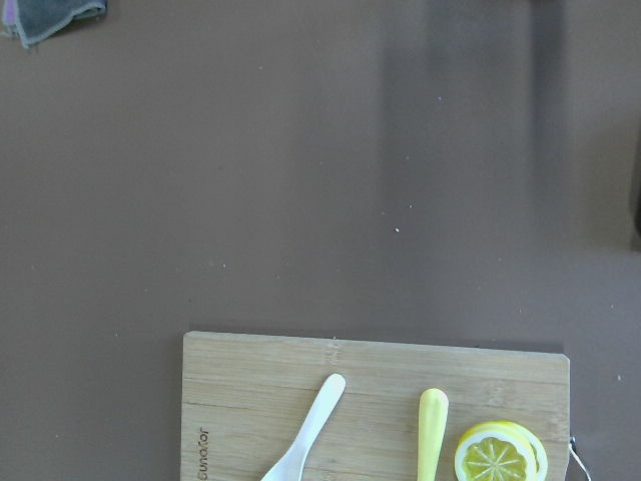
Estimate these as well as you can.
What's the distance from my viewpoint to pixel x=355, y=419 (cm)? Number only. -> 38.9
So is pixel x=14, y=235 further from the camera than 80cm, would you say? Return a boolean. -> False
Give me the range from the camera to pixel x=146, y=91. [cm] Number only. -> 46.8
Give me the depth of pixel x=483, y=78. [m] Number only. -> 0.389
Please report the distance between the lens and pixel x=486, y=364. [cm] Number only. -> 36.6
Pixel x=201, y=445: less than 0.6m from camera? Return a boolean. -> True
